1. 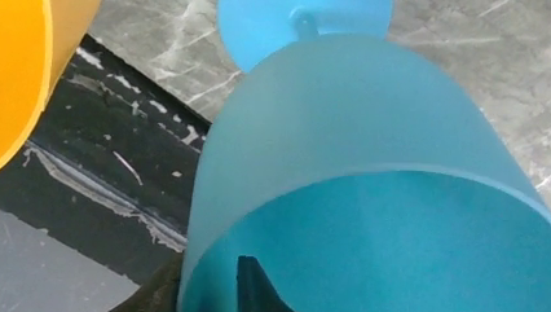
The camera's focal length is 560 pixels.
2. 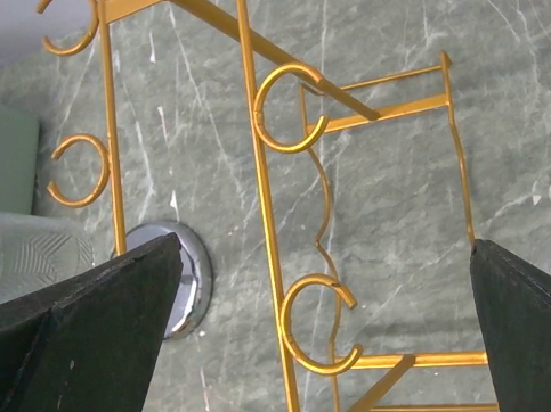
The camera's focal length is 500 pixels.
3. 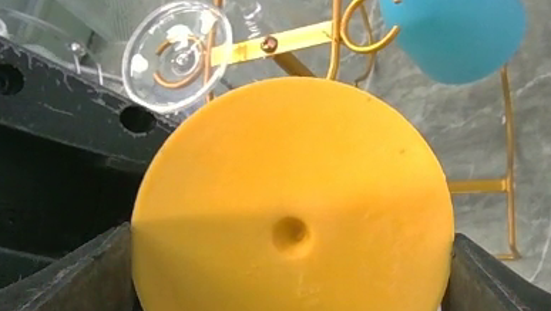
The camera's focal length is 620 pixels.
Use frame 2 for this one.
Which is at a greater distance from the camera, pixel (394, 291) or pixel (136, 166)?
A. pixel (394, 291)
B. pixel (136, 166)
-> B
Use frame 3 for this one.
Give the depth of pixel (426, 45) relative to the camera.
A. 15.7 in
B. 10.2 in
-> A
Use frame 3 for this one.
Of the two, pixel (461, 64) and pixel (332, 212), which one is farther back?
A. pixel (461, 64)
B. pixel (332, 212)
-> A
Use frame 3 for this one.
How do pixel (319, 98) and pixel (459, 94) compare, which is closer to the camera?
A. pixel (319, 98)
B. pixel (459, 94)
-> A
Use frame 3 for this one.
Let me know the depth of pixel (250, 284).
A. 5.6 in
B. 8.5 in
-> A
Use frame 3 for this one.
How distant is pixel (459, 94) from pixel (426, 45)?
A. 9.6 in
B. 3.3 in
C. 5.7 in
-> A
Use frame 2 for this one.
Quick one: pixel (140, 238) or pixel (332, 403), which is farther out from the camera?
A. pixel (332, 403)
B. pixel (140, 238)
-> B
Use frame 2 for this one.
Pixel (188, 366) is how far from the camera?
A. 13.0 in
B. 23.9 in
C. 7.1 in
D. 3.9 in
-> B
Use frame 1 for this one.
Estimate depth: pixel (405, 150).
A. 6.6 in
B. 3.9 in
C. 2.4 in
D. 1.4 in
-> B
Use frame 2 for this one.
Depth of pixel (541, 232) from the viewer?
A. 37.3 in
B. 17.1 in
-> B
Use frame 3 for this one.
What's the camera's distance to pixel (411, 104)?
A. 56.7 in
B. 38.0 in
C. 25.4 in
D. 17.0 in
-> C
